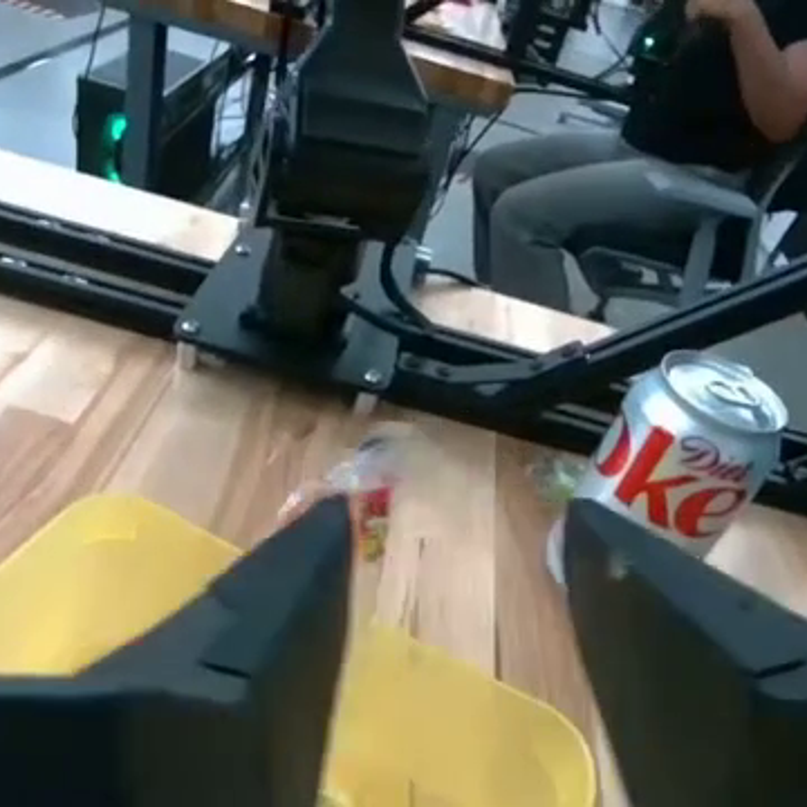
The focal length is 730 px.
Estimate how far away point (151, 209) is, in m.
0.551
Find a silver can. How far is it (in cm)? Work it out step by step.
Pixel: (698, 449)
Edge pixels: (618, 408), (760, 486)
Size in the image = sqrt((760 - 618)**2 + (486 - 408)**2) = 162 px
Physical size ~ 6.4 cm
Distance = focal length * physical size / size in the image = 730 * 6.4 / 162 = 28.8 cm
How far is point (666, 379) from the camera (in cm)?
29.5
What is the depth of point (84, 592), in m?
0.244
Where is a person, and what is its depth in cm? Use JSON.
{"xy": [731, 90], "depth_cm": 140.8}
